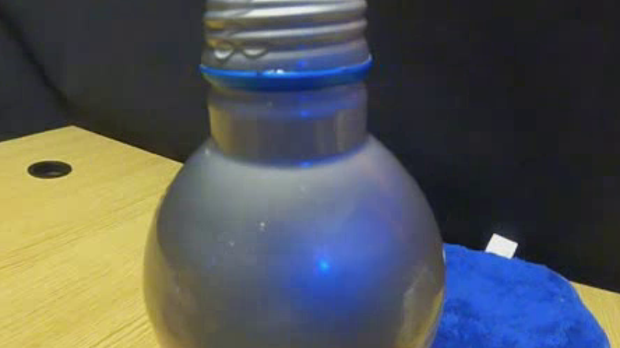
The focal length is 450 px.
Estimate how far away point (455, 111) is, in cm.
35.1
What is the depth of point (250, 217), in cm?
7.4
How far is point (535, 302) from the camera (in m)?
0.278
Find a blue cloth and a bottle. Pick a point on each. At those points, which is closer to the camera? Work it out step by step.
Blue cloth: at (517, 337), depth ≈ 24.6 cm
Bottle: at (293, 264), depth ≈ 7.1 cm
Compare the depths: 7.1 < 24.6
Closer: bottle
